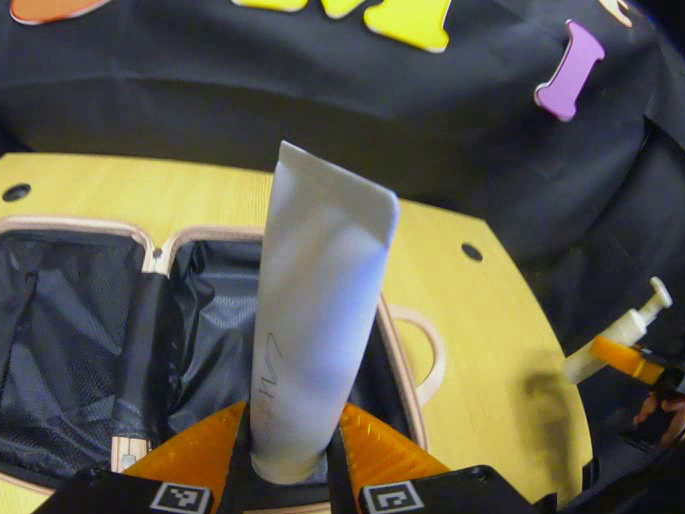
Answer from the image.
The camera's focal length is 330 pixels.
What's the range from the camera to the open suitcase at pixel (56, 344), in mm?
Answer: Roughly 166 mm.
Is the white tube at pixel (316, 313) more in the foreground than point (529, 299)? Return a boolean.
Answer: True
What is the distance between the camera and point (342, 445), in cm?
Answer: Roughly 9.7 cm from the viewpoint.
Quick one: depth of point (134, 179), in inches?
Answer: About 16.2 in.
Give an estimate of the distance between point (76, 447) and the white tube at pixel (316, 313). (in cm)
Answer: Roughly 21.9 cm.
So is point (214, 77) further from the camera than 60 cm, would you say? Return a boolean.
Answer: False
